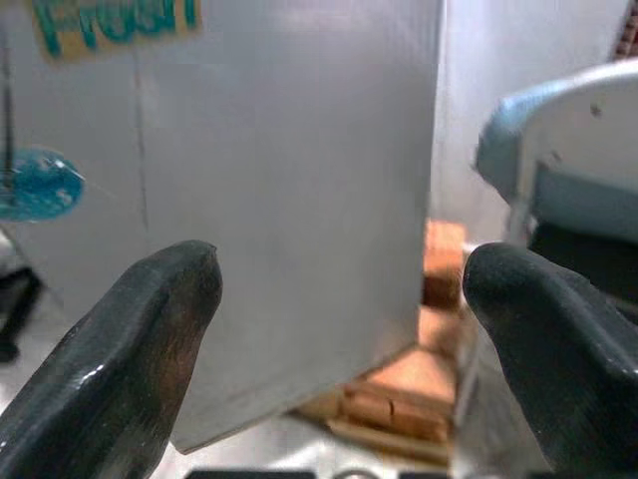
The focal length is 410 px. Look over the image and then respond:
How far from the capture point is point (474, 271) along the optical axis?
98 millimetres

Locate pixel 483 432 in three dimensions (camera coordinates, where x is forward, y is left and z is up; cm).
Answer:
(86.5, -35.4, -42.5)

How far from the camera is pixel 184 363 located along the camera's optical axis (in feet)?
0.268

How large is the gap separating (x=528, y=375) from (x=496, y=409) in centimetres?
96.0

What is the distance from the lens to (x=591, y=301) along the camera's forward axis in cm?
6.8

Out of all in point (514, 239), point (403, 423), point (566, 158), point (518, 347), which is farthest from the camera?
point (403, 423)

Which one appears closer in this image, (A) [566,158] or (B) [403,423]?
(A) [566,158]

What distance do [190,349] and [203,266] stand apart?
1.8 cm

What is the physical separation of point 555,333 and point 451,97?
3.016 ft

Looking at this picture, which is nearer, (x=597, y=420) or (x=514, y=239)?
(x=597, y=420)

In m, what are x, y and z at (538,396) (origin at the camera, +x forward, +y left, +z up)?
(0.074, -0.041, -0.030)

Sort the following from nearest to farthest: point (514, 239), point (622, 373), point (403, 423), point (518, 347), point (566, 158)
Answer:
point (622, 373) < point (518, 347) < point (566, 158) < point (514, 239) < point (403, 423)

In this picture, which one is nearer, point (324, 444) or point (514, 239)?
point (514, 239)

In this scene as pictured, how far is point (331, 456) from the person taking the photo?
33.94 inches

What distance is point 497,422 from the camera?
0.873m

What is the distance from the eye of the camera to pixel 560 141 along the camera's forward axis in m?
0.484

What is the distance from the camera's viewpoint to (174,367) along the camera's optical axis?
0.251ft

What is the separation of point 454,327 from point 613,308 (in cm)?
84.5

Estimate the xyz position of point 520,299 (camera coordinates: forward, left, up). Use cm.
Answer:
(8.0, -4.0, -1.3)

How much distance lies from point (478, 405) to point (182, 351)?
0.979 m

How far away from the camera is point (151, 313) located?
66 millimetres

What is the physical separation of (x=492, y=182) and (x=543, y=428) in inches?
23.55

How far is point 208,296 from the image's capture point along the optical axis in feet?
0.312
